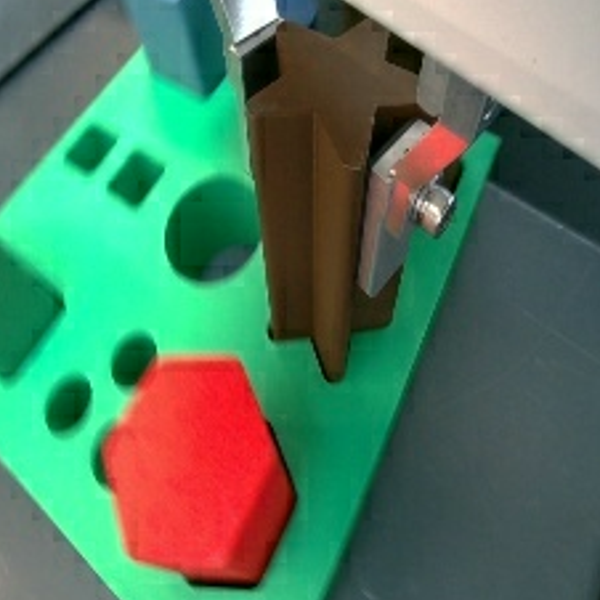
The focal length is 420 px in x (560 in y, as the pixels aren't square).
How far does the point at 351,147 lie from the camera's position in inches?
4.45

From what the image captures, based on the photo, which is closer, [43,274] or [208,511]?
[208,511]

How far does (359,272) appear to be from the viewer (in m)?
0.142

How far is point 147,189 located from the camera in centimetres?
26.5

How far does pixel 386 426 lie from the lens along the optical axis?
17.5cm

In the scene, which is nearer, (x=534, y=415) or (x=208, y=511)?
(x=208, y=511)

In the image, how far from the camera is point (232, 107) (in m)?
0.252

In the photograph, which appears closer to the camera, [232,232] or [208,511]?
[208,511]

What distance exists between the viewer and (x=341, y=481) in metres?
0.168

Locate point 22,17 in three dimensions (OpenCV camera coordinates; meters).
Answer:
(-0.244, -0.187, 0.357)

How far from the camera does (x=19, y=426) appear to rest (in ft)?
0.617

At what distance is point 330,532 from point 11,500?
0.182 meters

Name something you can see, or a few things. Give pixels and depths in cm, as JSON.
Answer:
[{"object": "red hexagonal peg", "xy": [195, 468], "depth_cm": 12.3}]

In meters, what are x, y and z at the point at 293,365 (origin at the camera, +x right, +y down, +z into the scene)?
(-0.003, 0.022, 0.187)

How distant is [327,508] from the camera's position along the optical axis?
164mm

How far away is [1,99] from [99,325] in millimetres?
259

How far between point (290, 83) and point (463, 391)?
162 millimetres
